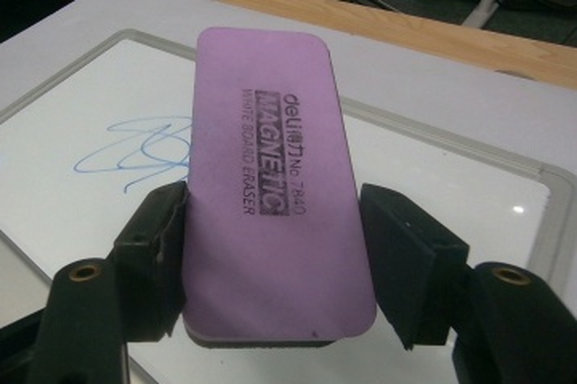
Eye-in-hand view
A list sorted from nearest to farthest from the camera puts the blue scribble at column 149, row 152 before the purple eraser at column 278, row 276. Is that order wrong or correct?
wrong
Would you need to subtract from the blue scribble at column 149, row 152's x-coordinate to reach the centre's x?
no
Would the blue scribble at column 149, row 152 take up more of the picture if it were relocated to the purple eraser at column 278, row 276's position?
yes
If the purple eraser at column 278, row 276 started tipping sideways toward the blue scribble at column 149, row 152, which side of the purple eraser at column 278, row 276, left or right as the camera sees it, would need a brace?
left
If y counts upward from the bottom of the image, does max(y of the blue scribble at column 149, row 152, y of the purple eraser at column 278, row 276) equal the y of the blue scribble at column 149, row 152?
yes
